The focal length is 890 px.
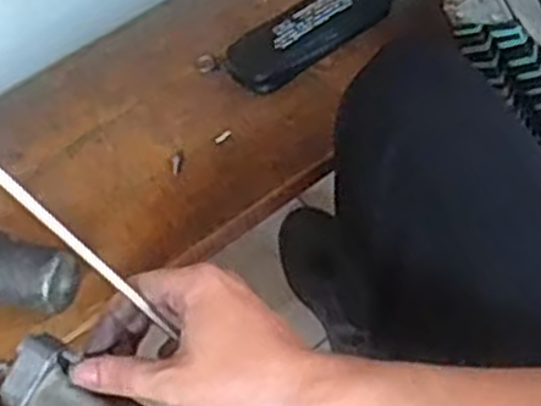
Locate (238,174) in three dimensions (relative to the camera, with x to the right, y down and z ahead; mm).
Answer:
(-26, -24, 759)

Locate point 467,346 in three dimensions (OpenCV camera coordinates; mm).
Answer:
(122, 90, 552)

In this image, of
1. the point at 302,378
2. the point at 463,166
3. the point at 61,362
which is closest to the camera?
the point at 302,378

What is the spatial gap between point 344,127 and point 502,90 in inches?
7.33

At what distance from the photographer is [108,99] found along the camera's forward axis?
0.830 m

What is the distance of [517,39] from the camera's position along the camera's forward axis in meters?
0.709

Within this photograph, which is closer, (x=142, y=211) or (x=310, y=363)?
(x=310, y=363)

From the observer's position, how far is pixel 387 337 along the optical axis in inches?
23.53

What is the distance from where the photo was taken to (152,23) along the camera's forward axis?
880 millimetres

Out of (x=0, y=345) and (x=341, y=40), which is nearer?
(x=0, y=345)

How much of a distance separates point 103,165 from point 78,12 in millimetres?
323

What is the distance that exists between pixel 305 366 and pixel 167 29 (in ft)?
1.634

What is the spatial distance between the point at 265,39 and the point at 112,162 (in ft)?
0.566

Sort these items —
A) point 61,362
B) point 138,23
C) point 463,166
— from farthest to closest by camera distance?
point 138,23 > point 463,166 > point 61,362

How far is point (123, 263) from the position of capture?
2.449 feet

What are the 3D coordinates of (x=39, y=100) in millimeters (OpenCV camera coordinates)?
(-207, -94, 834)

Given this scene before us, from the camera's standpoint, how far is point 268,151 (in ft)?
2.512

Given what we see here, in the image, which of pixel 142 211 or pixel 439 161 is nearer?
pixel 439 161

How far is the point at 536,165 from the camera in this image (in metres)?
0.558

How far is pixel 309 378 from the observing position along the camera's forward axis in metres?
0.452

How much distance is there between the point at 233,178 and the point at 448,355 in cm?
27.2

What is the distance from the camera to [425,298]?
0.565 m

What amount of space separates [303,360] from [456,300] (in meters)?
0.140
